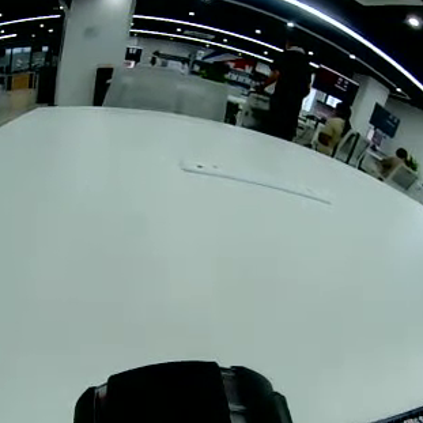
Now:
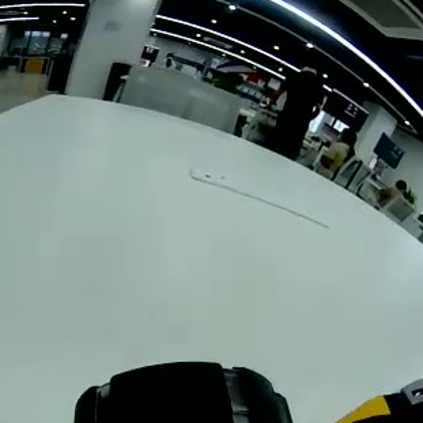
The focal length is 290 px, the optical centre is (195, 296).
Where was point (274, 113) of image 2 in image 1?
[265, 97]
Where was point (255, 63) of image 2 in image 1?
[239, 49]
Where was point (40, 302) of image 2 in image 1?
[37, 313]
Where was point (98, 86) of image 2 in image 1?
[87, 93]
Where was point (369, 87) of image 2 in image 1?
[356, 59]
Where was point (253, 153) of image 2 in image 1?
[248, 138]
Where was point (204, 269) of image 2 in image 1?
[201, 261]
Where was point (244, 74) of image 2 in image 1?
[230, 62]
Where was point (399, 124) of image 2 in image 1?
[391, 92]
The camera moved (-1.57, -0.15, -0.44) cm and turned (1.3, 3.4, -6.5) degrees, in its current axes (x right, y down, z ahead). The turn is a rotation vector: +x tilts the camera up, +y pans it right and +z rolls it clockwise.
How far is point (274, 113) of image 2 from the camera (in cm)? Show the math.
Match in image 1: (265, 97)
Lens distortion: too large to triangulate
Depth by eye ≈ 295.9 cm
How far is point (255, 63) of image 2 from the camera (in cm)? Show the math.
Match in image 1: (239, 49)
Lens distortion: too large to triangulate
Depth by eye ≈ 471.7 cm
